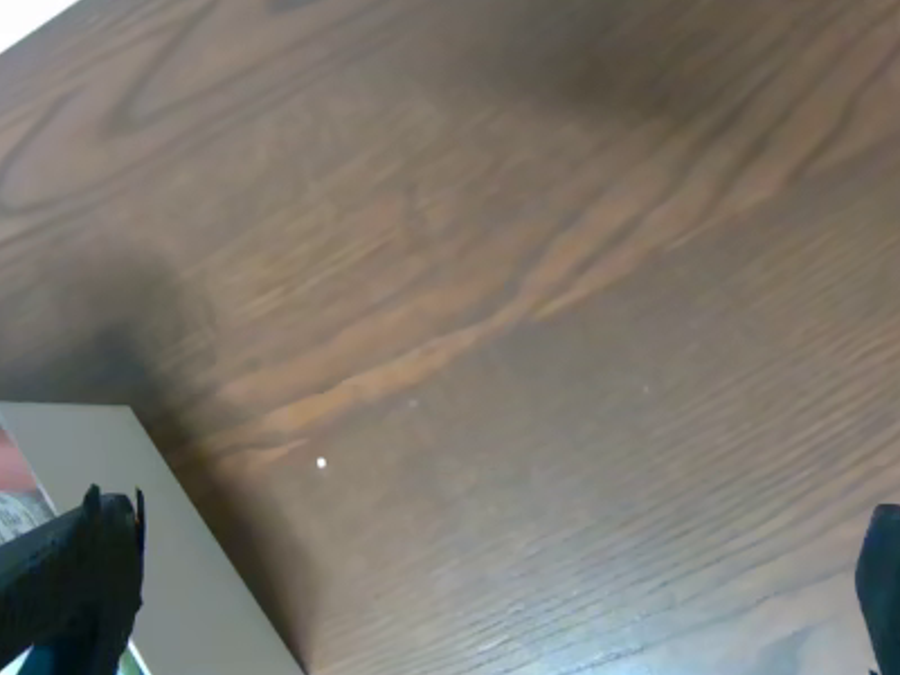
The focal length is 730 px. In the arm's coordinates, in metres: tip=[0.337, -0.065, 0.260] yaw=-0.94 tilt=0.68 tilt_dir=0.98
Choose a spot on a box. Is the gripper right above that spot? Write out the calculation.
Box: at (50, 448)
Spot straight below the gripper: (648, 475)
Gap right in the picture: about -0.280 m
Gap up in the picture: about 0.009 m
Picture right, in the arm's axes = (cos(yaw), sin(yaw)) = (cos(-0.94), sin(-0.94)) = (0.590, -0.808)
Picture up, in the arm's axes = (-sin(yaw), cos(yaw)) = (0.808, 0.590)
Move = gap right * picture right + gap up * picture up = -0.280 * (0.590, -0.808) + 0.009 * (0.808, 0.590) = (-0.158, 0.232) m
Goal = tip + move = (0.337, -0.065) + (-0.158, 0.232) = (0.179, 0.167) m
Distance to move = sqrt((-0.158)^2 + 0.232^2) = 0.281 m
Lined up (within 0.02 m)? 0.281 >= 0.02, so no
